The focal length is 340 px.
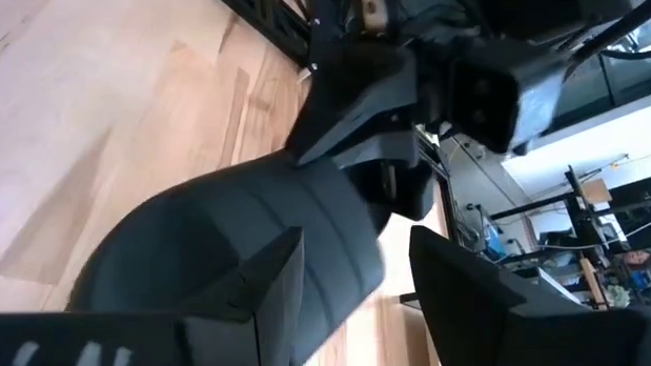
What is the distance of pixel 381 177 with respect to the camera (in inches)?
7.69

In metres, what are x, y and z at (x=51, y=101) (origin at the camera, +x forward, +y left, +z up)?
(0.236, 0.190, 0.057)

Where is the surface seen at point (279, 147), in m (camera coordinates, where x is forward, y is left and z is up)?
(0.401, 0.054, 0.041)

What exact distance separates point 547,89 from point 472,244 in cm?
60.2

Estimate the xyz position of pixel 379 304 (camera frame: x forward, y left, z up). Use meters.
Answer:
(0.435, -0.069, -0.155)

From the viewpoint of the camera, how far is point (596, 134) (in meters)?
3.213

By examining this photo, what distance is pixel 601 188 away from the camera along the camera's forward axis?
2.804m

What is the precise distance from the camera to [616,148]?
3.171 metres

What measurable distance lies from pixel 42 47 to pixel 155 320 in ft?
0.989

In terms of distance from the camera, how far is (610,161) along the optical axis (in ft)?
10.580

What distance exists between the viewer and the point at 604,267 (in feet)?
9.281

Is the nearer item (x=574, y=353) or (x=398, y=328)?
(x=574, y=353)

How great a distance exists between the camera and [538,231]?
3504mm

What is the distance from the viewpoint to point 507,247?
3497 mm

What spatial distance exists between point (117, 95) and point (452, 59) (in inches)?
10.01

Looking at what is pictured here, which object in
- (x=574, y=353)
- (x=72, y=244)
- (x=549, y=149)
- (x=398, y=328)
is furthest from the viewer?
(x=549, y=149)

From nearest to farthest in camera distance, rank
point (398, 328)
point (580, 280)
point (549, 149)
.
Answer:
point (398, 328), point (580, 280), point (549, 149)

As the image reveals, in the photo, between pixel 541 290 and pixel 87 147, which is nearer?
pixel 541 290

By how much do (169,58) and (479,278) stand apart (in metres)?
0.344

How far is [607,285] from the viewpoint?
263.6 cm

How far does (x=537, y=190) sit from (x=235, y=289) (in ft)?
13.890

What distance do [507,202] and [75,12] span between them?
157.71 inches

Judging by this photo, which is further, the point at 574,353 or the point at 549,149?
the point at 549,149
